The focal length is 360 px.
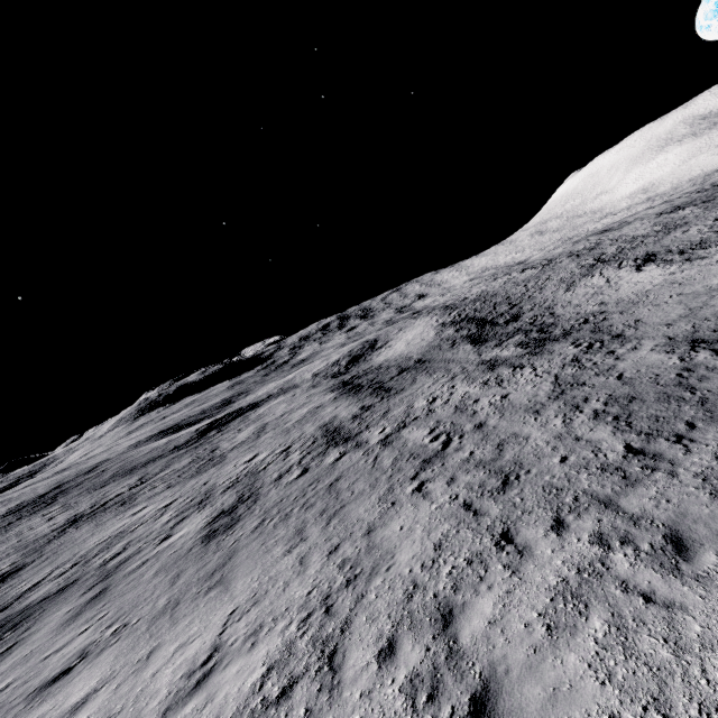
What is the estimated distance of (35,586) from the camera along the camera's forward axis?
59.4 ft

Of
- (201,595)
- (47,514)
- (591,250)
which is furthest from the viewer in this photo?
(591,250)

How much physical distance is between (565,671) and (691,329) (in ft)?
58.8

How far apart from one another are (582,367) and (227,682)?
1738cm

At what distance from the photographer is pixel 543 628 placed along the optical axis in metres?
5.29

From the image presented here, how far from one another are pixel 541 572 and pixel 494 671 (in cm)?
202

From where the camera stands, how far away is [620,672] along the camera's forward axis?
170 inches

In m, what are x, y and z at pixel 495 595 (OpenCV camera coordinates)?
(2.39, 4.15, 6.30)

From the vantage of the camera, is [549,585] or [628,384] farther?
[628,384]

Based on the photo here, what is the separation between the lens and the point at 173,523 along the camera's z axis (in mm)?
18891

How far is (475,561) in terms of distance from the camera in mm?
7340

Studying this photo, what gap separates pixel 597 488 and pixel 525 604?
3605 mm

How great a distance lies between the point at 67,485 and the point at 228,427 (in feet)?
68.4

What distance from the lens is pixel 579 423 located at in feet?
37.9

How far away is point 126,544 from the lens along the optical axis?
18.6m

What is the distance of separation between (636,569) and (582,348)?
16.7 metres

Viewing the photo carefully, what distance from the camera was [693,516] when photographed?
6.18m

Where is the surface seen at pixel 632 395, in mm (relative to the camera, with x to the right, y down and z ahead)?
(9155, 1222, 12031)

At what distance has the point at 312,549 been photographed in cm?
1073

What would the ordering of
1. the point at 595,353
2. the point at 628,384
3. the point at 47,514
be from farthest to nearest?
the point at 47,514, the point at 595,353, the point at 628,384

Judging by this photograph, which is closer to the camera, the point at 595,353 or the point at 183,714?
the point at 183,714

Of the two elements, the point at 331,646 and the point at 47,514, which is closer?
the point at 331,646

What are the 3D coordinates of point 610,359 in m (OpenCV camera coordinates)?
(11.53, 0.03, 16.44)
